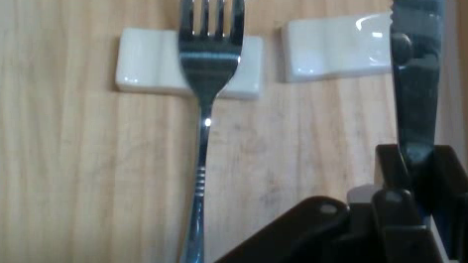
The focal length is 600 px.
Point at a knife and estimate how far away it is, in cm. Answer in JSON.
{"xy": [420, 42], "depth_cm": 17.2}
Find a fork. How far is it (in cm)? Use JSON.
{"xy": [209, 71], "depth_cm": 30.3}
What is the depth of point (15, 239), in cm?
29.9
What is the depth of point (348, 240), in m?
0.13
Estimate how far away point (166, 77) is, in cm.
30.5
